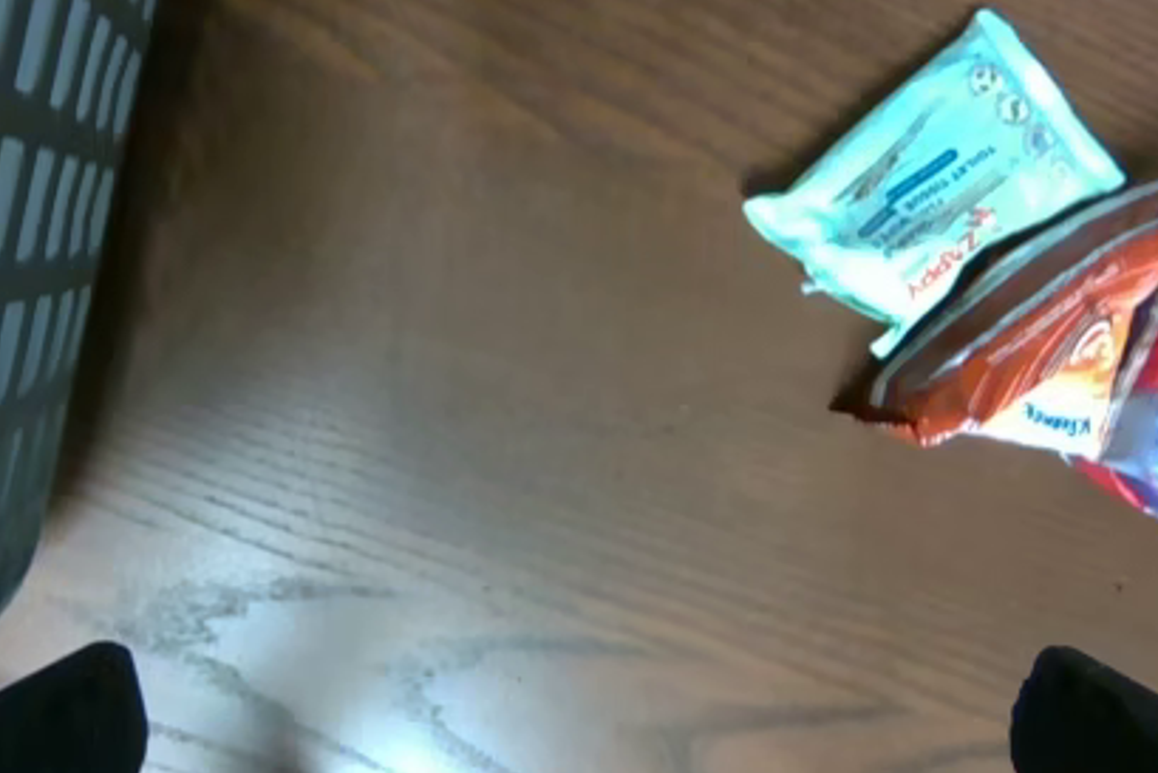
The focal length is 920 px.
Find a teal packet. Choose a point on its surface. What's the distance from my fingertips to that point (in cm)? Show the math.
Where the fingertips would meet: pixel (563, 699), depth ~ 9.5 cm
Teal packet: pixel (972, 157), depth ~ 33.9 cm
Forward = object depth - fingertip depth = 33.9 - 9.5 = 24.4 cm
Right of the fingertips ~ 14.9 cm
Down from the fingertips ~ -11.4 cm
Distance = sqrt(forward**2 + right**2 + down**2) = sqrt(24.4**2 + 14.9**2 + (-11.4)**2) = 30.8 cm
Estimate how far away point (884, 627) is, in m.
0.39
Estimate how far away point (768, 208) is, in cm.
34.2
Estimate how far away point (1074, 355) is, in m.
0.34
